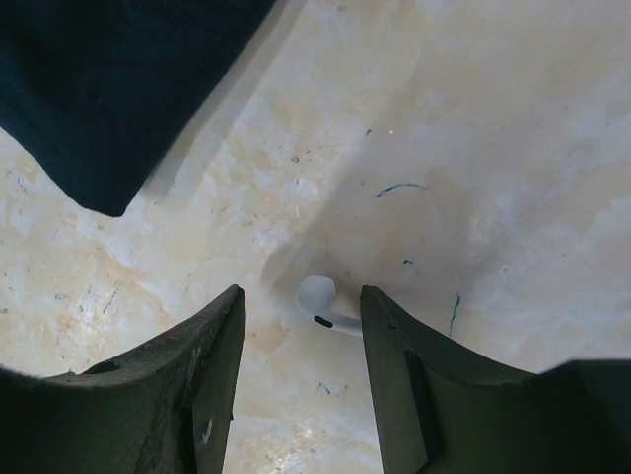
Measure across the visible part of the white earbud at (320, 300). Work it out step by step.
Actual size: about 2.8 cm
Opposite edges: (305, 278), (343, 332)
Size in pixels = sqrt((343 - 305)^2 + (332 - 278)^2) = 66 px
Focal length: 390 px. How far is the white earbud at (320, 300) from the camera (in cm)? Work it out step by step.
Distance = focal length * actual size / size in pixels = 390 * 2.8 / 66 = 16.5 cm
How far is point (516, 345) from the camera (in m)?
0.142
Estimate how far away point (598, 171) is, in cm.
12.1
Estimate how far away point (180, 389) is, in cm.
7.3
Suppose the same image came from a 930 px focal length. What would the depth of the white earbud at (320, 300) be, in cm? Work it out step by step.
Distance = focal length * actual size / size in pixels = 930 * 2.8 / 66 = 39.5 cm
